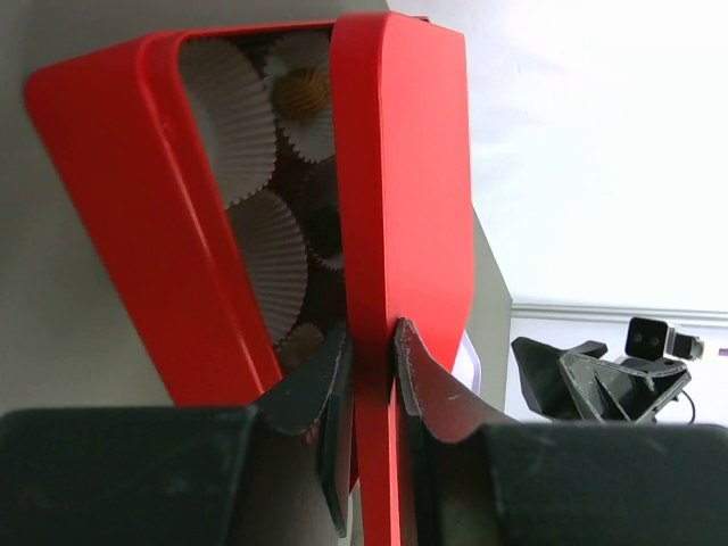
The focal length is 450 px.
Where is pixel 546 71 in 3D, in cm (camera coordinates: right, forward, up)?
(17.7, 44.0, 20.3)

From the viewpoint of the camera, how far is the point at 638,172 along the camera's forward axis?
0.564 m

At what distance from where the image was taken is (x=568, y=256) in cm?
84.1

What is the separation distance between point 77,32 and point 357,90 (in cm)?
12.2

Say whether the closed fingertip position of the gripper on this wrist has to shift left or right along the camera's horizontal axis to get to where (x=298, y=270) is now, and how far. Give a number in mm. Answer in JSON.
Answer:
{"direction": "left", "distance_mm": 37}

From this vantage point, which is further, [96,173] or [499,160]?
[499,160]

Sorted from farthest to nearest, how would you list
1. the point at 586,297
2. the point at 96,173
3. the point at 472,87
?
the point at 586,297
the point at 472,87
the point at 96,173

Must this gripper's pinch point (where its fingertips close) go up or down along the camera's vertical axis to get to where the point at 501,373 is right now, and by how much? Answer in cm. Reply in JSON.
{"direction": "down", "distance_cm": 20.3}

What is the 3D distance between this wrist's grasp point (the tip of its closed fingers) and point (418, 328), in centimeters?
1.9

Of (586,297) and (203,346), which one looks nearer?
(203,346)

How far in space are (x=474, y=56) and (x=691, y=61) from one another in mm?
194

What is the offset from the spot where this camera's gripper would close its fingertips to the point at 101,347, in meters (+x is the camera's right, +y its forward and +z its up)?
(-0.101, 0.015, -0.008)

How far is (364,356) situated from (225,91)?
5.01 inches

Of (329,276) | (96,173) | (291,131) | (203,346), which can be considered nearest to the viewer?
(96,173)

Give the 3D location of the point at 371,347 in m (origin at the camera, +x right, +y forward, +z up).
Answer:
(0.000, 0.127, -0.021)

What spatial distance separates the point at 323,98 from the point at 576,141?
0.402 meters

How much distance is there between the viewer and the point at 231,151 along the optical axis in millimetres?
187

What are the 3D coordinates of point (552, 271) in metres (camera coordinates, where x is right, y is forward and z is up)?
(0.379, 0.921, 0.005)

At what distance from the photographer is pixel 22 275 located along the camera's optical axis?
14.1 cm

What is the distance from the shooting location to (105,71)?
4.74 inches

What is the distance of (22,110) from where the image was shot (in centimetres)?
14.0

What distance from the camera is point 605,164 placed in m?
0.562

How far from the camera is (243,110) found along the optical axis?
0.619ft

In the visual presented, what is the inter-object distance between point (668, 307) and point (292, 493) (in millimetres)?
1156

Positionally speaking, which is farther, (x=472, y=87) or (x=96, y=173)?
(x=472, y=87)

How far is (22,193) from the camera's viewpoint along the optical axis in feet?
0.461

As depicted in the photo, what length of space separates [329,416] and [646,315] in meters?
1.136
